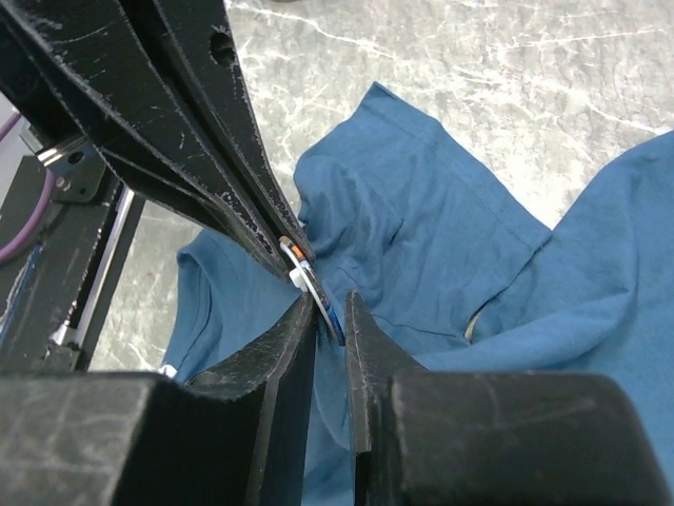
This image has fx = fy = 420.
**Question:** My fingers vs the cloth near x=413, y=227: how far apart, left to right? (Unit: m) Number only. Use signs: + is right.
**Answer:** 0.051

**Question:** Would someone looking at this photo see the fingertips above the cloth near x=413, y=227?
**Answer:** No.

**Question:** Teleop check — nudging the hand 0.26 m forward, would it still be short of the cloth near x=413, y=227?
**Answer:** No.

